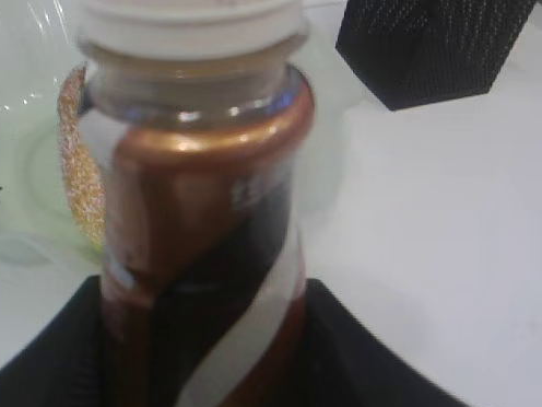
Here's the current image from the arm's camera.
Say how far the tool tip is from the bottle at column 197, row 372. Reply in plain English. The bottle at column 197, row 372 is located 2.9cm from the end effector's fingertips.
